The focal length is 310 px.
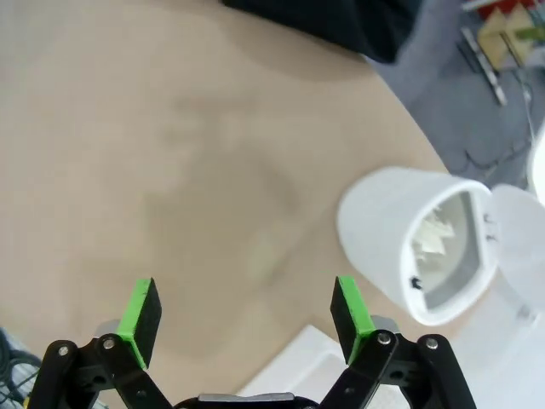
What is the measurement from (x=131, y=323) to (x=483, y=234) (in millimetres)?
313

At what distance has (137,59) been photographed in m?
0.27

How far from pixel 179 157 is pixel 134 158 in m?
0.05

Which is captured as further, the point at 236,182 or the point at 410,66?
the point at 410,66

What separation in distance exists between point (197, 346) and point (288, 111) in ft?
0.99

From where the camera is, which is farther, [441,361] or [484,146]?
[484,146]

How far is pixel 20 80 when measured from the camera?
0.24 metres

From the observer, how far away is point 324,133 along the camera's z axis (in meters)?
0.34

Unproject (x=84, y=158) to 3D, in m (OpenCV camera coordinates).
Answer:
(-0.201, -0.058, 0.285)

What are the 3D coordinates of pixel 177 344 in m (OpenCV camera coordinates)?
(-0.121, 0.166, 0.356)

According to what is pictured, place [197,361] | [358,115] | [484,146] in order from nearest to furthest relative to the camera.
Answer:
[358,115] < [197,361] < [484,146]

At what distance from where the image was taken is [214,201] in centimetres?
32.6

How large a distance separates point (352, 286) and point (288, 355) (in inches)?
11.63

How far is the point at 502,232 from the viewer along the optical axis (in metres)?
0.24

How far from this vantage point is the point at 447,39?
1.29 metres

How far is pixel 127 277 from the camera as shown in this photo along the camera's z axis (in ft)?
1.06

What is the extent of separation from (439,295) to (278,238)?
0.19m

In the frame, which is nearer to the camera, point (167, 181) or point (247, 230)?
point (167, 181)

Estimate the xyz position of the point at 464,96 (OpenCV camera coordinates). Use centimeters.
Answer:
(104.9, -63.6, 138.7)

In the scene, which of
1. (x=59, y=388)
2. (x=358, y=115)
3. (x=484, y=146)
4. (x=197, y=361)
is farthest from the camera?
(x=484, y=146)

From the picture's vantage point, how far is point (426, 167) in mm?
374

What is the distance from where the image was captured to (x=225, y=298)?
0.35 metres

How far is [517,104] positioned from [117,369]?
7.607 ft
